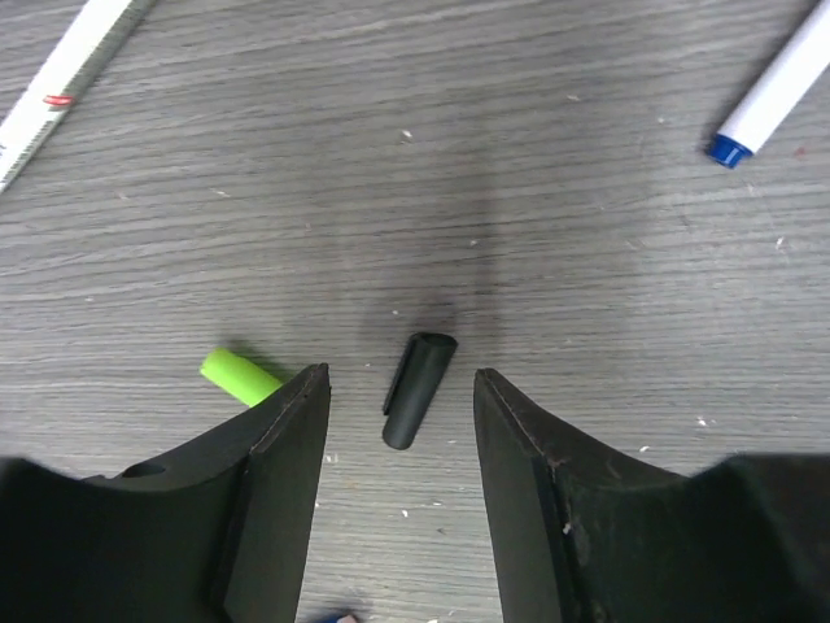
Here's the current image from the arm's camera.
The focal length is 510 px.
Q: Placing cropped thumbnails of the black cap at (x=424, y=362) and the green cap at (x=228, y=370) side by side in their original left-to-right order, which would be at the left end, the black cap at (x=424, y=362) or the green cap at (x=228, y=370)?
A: the green cap
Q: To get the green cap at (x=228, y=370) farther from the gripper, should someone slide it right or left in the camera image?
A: left
